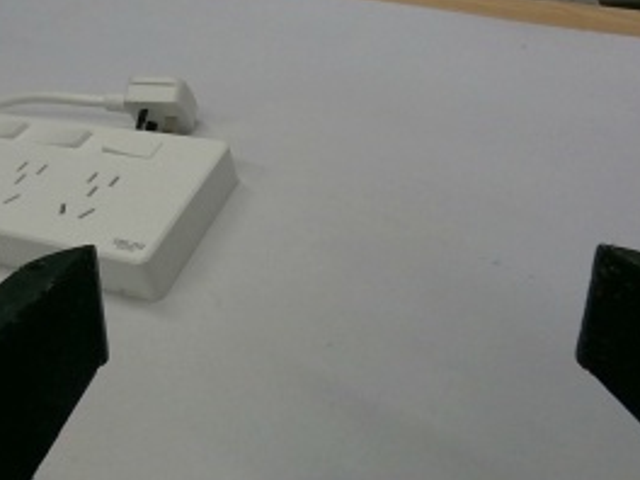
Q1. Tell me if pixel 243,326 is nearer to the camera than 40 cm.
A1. Yes

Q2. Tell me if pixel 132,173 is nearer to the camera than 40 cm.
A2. Yes

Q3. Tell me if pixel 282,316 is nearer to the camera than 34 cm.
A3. Yes

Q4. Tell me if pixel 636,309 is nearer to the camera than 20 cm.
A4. Yes

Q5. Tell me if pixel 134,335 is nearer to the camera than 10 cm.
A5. No

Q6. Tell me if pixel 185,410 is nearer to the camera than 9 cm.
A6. No

